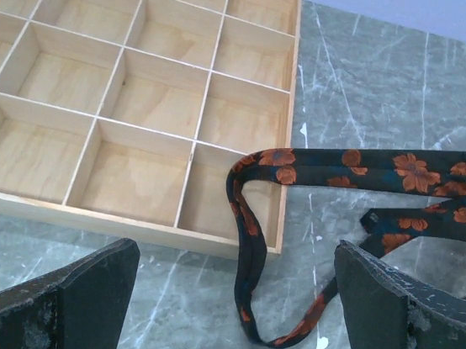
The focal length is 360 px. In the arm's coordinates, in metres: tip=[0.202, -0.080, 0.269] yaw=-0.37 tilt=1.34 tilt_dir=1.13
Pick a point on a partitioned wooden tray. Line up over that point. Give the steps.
Partitioned wooden tray: pixel (35, 155)
Spot straight below the gripper: (173, 324)
Error right in the image ≈ -0.171 m
Error up in the image ≈ 0.175 m
Image right, in the arm's axes = (cos(yaw), sin(yaw)) = (cos(-0.37), sin(-0.37)) = (0.932, -0.362)
Image up, in the arm's axes = (-sin(yaw), cos(yaw)) = (0.362, 0.932)
Move = error right × image right + error up × image up = -0.171 × (0.932, -0.362) + 0.175 × (0.362, 0.932) = (-0.096, 0.225) m
Target = tip + move = (0.202, -0.080) + (-0.096, 0.225) = (0.106, 0.145) m
Length of the move = √((-0.096)² + 0.225²) = 0.245 m
Lined up already (within 0.02 m)? 0.245 ≥ 0.02, so no
